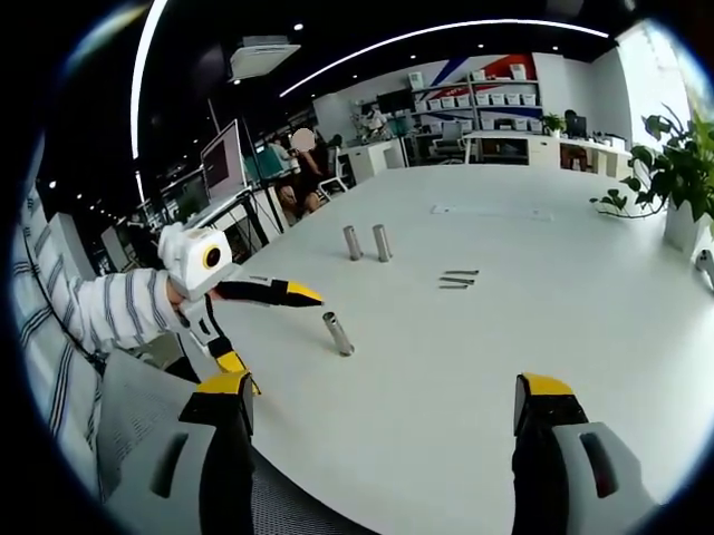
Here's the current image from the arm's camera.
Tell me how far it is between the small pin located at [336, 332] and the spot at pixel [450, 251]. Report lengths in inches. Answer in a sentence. Measured in 3D, the distance from the small pin located at [336, 332] to the spot at pixel [450, 251] is 9.9 in.
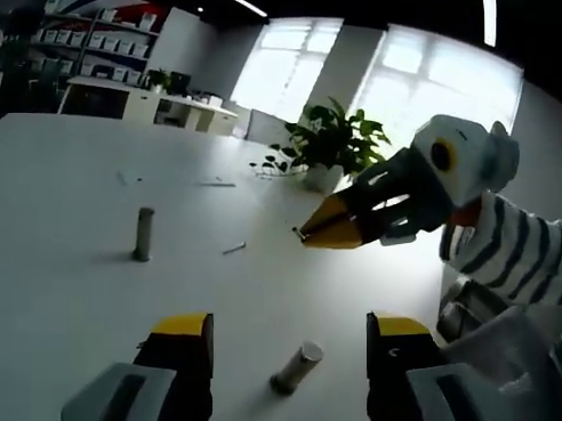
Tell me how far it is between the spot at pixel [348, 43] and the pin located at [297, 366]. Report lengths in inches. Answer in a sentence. Measured in 3D, the distance from the spot at pixel [348, 43] to the pin located at [297, 366] is 130.1 in.
